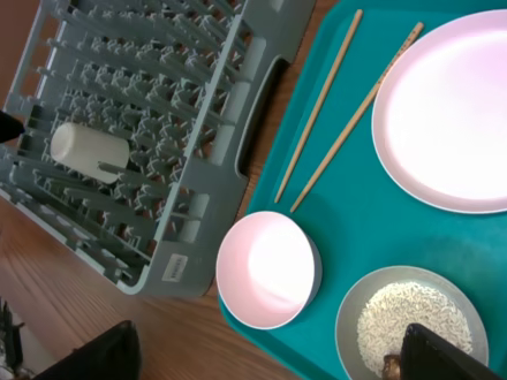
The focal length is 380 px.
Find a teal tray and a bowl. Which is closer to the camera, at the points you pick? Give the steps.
Teal tray: pixel (506, 253), depth ≈ 31.6 cm
Bowl: pixel (267, 264), depth ≈ 42.9 cm
Comparison: 31.6 < 42.9
Closer to the camera: teal tray
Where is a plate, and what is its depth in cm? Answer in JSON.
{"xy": [496, 103], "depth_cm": 33.5}
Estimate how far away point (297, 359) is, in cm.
39.5
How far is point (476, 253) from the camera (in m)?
0.328
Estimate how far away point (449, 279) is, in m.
0.336
